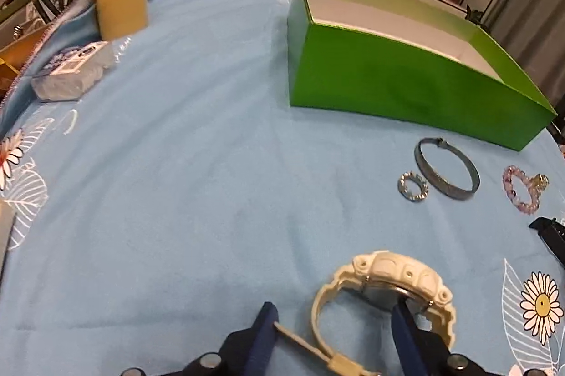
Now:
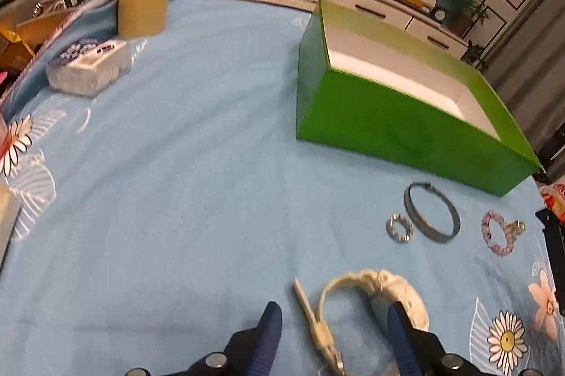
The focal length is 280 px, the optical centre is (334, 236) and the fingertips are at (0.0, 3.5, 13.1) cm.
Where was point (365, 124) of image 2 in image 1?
[361, 79]
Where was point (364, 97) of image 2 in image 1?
[356, 50]
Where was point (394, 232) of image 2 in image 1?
[406, 191]
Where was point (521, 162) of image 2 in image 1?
[535, 111]
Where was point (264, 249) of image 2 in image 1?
[262, 221]
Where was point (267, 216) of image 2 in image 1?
[263, 185]
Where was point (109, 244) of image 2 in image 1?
[102, 236]
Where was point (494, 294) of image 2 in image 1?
[523, 254]
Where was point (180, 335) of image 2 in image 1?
[179, 325]
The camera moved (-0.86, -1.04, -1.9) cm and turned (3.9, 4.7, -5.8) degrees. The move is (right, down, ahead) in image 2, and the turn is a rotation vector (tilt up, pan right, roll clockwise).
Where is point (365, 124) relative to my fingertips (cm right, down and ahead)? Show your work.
Match in image 1: (361, 79)
Lens distortion: too large to triangulate
Depth ≈ 20.9 cm
Right of the camera ≈ 2.4 cm
Down from the camera ≈ -8.9 cm
From the fingertips = (right, down, depth) − fingertips = (2.4, -8.9, 20.9) − (0.0, 3.5, 13.1) = (2.4, -12.4, 7.8) cm
Between the fingers? no
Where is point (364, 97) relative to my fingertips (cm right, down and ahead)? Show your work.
Match in image 1: (356, 50)
Lens distortion: too large to triangulate
Depth ≈ 18.4 cm
Right of the camera ≈ 2.2 cm
Down from the camera ≈ -10.1 cm
From the fingertips = (right, down, depth) − fingertips = (2.2, -10.1, 18.4) − (0.0, 3.5, 13.1) = (2.2, -13.6, 5.3) cm
Between the fingers? no
